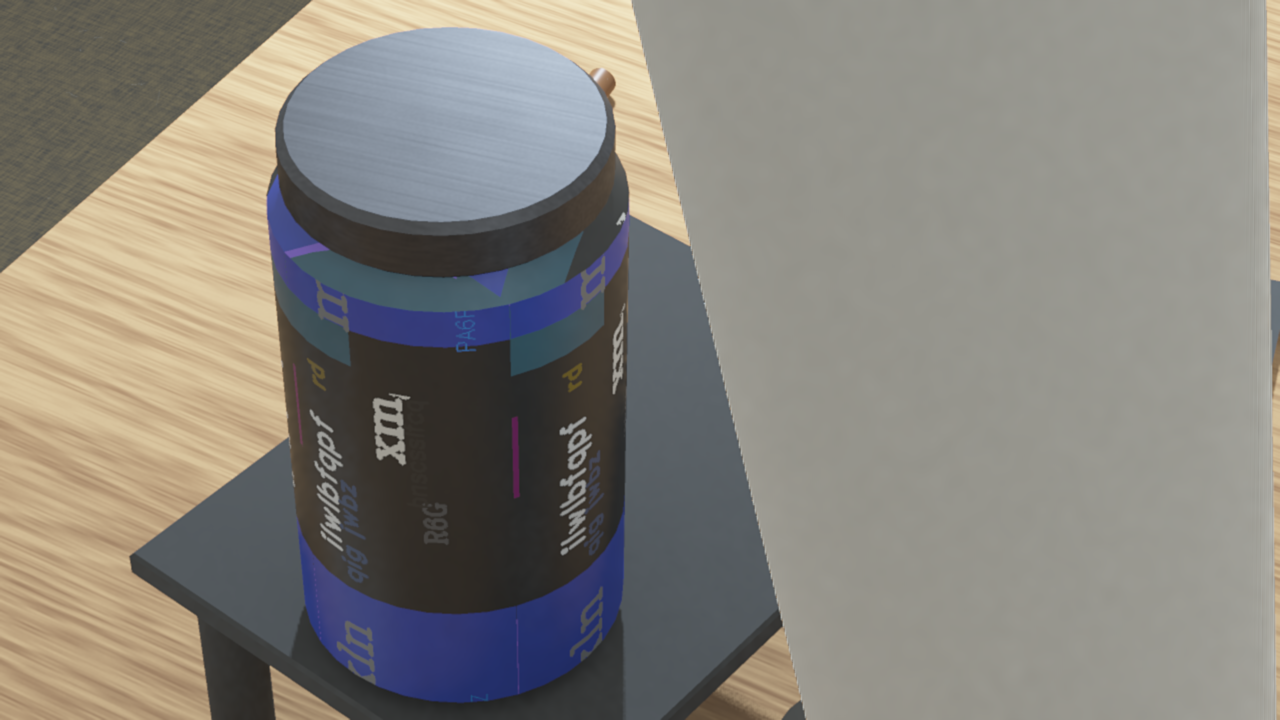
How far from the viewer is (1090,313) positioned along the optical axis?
35.0 cm

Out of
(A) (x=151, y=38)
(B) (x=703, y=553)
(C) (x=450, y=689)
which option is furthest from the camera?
(A) (x=151, y=38)

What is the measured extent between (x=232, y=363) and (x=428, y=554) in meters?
0.258

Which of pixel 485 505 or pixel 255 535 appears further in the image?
pixel 255 535

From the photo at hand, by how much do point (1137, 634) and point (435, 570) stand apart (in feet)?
0.808

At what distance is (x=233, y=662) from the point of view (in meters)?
0.716

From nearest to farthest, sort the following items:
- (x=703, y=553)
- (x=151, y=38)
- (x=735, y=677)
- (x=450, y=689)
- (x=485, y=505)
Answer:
(x=485, y=505), (x=450, y=689), (x=703, y=553), (x=735, y=677), (x=151, y=38)

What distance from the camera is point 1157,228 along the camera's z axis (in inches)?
13.54

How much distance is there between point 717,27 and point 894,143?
0.025m

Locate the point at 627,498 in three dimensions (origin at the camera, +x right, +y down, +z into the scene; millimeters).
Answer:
(-3, 36, 710)

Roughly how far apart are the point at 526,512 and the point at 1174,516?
0.809 ft

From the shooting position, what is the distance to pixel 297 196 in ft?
1.873

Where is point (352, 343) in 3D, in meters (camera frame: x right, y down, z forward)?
(-0.061, -0.004, 0.579)

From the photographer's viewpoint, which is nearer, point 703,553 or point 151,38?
point 703,553

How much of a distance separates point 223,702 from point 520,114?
0.723 ft

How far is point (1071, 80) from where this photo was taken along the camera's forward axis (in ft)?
1.049

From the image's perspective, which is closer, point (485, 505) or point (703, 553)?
point (485, 505)

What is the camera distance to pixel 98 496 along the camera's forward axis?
81.2 cm

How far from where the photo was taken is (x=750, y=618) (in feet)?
2.228

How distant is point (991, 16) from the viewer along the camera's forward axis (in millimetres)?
309

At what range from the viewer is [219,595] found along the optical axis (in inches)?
26.86

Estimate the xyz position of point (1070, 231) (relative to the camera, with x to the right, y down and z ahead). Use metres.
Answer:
(0.053, -0.016, 0.338)

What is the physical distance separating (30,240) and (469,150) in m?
1.760
